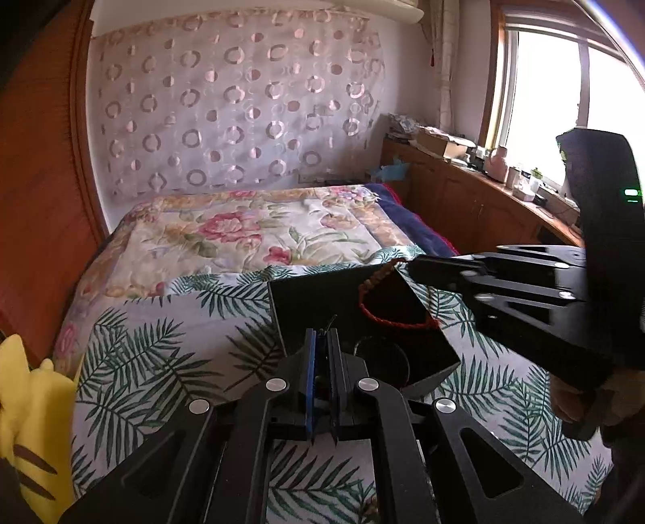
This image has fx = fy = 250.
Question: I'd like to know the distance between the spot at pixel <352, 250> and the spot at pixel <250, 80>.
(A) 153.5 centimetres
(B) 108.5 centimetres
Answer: (A)

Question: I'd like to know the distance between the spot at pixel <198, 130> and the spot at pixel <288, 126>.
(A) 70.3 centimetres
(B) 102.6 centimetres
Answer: (A)

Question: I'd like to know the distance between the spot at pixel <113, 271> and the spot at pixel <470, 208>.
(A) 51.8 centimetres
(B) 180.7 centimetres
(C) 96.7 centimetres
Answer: (B)

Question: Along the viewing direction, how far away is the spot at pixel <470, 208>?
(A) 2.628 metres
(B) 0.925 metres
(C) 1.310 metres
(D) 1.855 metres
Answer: (C)

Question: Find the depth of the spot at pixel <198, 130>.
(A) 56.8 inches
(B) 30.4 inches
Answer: (A)

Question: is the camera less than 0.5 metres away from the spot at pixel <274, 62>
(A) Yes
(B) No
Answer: (B)

